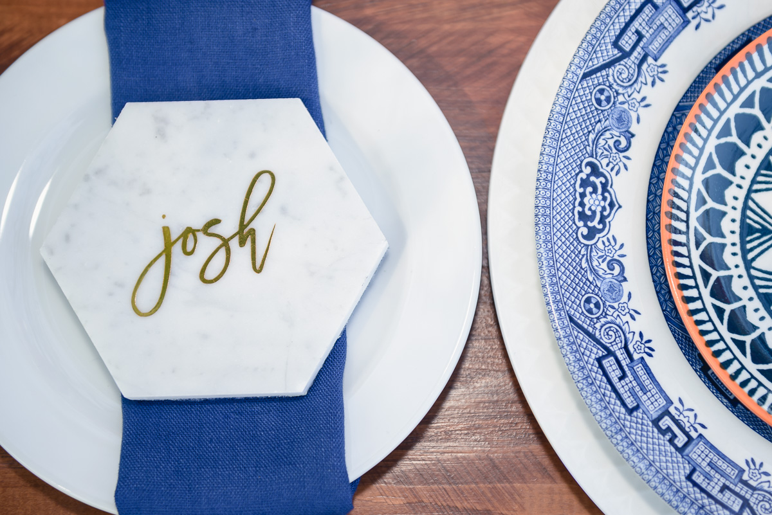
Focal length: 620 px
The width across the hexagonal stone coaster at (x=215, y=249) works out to 10 cm.
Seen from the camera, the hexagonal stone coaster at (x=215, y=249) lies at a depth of 21 cm.
